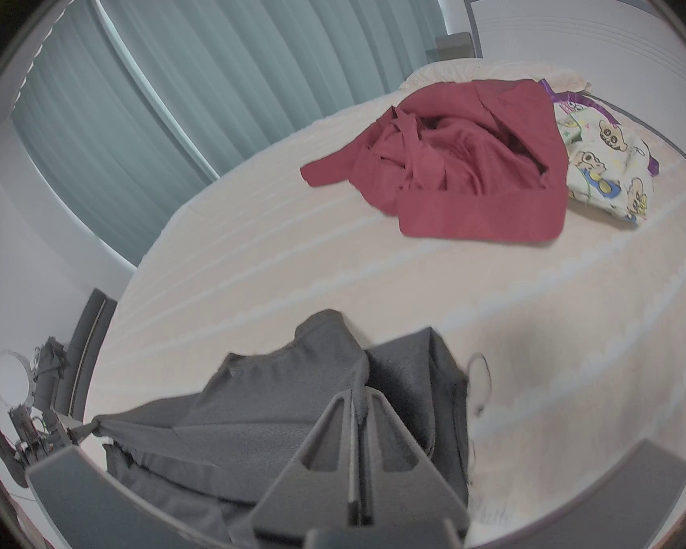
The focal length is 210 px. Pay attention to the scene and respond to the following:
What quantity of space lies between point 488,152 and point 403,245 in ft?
0.43

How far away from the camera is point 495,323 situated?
0.12 meters

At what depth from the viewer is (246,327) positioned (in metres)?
0.22

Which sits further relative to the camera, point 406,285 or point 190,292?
point 190,292

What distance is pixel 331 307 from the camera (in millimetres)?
190

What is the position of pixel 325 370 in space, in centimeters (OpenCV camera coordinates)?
(-1.3, 6.6, 13.4)

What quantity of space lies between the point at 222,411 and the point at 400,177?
0.30 metres

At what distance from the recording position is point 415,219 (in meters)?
0.18

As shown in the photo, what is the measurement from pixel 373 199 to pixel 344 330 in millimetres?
165

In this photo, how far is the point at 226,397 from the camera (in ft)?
0.53

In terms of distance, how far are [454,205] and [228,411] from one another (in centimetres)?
26.7

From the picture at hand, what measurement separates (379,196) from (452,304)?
14.7cm

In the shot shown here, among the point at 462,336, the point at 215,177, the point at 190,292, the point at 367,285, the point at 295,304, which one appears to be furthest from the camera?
the point at 215,177

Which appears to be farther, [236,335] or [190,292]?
[190,292]

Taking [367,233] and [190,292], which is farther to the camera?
[190,292]

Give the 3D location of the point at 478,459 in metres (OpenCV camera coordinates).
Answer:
(0.081, 0.111, 0.080)

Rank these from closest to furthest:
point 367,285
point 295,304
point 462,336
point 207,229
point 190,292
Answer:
1. point 462,336
2. point 367,285
3. point 295,304
4. point 190,292
5. point 207,229

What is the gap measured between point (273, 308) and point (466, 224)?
209 mm

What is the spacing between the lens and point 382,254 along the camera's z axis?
0.20m

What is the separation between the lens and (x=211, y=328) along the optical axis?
247mm

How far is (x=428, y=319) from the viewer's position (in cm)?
14.8

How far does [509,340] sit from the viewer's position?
0.11 metres

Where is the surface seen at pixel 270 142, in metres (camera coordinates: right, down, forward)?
(-0.479, -0.863, 1.189)
